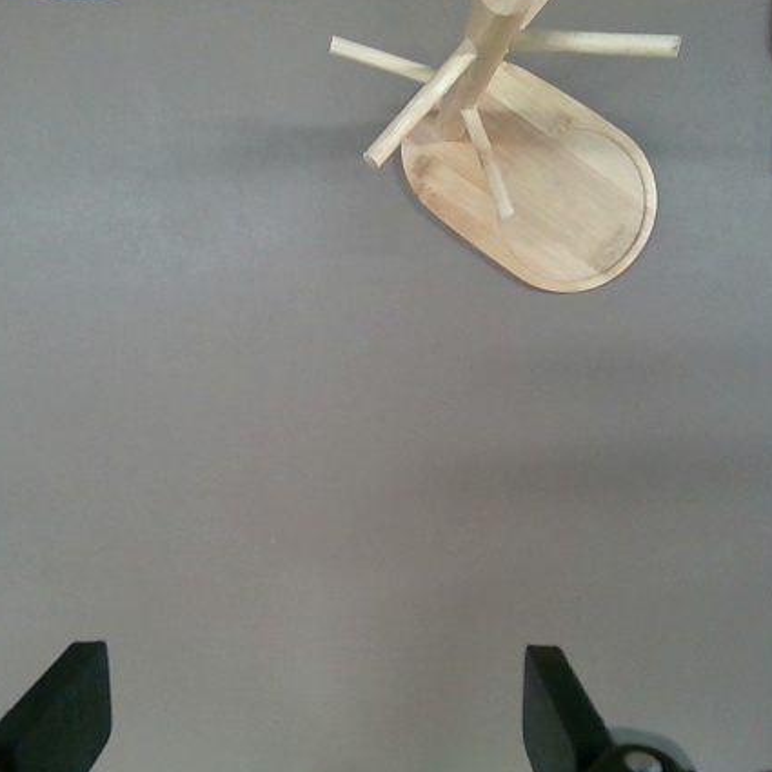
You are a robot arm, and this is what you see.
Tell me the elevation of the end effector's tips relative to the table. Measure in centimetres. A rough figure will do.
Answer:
46
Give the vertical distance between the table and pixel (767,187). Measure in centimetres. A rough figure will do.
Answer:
0
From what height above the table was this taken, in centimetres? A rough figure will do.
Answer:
60
